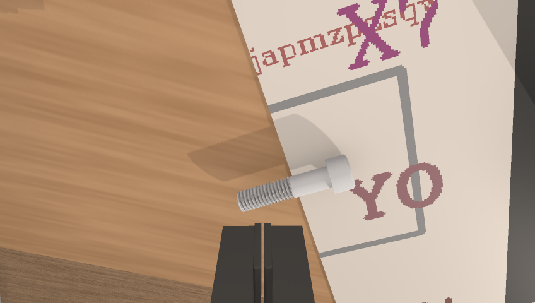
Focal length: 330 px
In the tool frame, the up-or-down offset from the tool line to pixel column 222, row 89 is 39 millimeters up.
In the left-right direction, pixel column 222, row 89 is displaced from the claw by 16 millimeters to the left.
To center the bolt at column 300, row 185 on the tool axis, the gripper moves 16 millimeters to the right and 0 millimeters up.
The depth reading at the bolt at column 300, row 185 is 144 millimeters.
